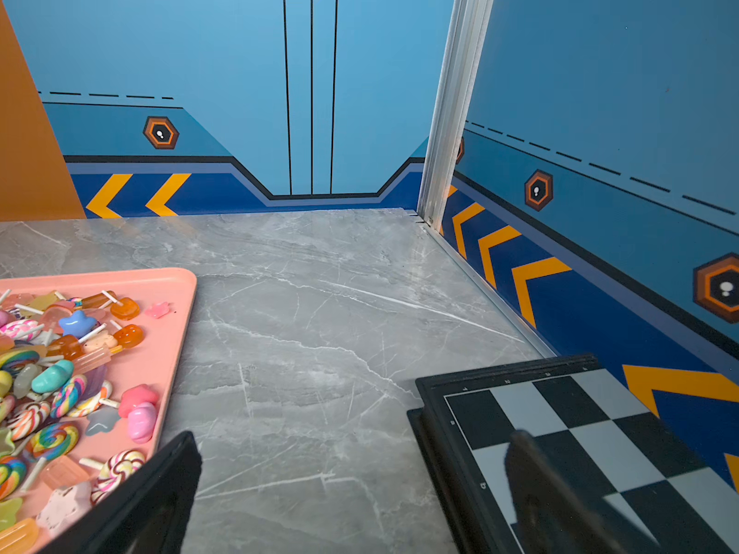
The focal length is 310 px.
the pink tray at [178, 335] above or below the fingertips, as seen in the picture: Above.
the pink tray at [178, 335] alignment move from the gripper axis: 6.5 inches left, 3.7 inches down.
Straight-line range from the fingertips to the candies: 10.1 inches.
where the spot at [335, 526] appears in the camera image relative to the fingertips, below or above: Below.
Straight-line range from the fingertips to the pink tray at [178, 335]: 10.0 inches.
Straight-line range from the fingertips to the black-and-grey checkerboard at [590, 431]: 7.6 inches.
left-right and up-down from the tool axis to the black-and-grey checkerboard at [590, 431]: 6.1 inches right, 3.5 inches down.
